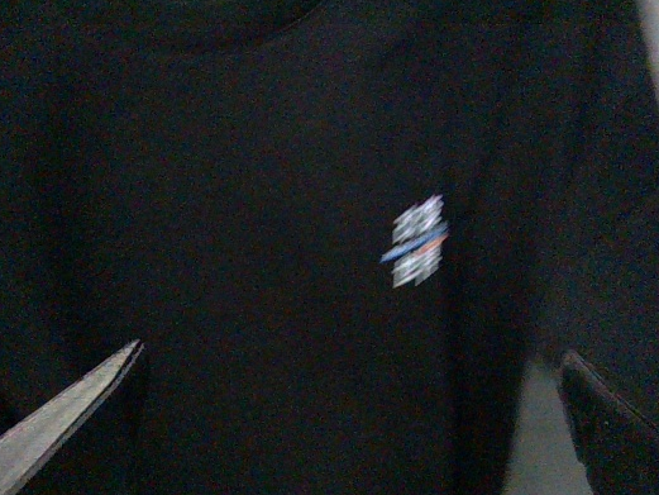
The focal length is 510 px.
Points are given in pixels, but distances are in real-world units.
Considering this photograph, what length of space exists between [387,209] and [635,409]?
6.69 inches

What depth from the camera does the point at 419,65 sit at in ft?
0.746

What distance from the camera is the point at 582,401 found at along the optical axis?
9.7cm

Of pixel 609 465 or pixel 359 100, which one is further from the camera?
pixel 359 100

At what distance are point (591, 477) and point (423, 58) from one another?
18.4cm

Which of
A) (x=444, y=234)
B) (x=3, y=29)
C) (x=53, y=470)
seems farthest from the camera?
(x=444, y=234)

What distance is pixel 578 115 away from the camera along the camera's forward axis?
26.6 centimetres

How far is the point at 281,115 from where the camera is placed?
21.1cm

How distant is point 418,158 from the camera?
24.4 cm

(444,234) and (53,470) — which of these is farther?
(444,234)

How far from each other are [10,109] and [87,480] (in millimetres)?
160

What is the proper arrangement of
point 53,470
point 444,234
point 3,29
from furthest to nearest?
1. point 444,234
2. point 3,29
3. point 53,470

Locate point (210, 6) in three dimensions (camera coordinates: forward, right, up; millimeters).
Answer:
(192, -45, 91)

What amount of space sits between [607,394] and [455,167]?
0.179m

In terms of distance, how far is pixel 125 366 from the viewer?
8.5 cm

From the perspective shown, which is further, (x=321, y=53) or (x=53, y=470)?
(x=321, y=53)

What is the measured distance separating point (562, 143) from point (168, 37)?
7.68 inches

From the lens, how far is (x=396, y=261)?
258 mm

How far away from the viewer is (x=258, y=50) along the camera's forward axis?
203 mm

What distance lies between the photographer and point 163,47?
0.633ft

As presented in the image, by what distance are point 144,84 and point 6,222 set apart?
0.078 m

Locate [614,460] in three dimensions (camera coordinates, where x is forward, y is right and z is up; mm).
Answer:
(88, 49, -37)

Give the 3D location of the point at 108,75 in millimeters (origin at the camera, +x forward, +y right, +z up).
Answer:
(191, -85, 66)
